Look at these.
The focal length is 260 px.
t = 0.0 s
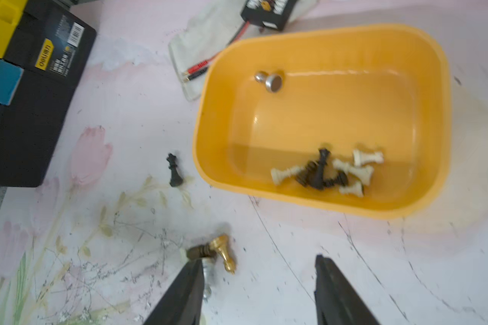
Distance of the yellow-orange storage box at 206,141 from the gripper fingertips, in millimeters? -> 224 mm
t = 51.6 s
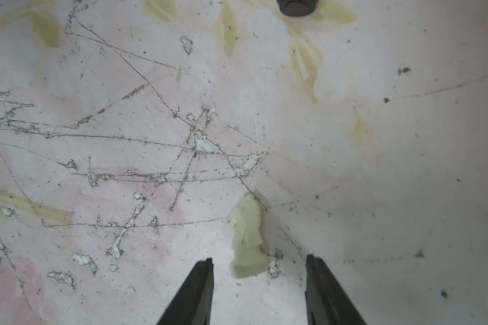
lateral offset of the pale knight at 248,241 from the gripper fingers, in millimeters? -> 4 mm to the left
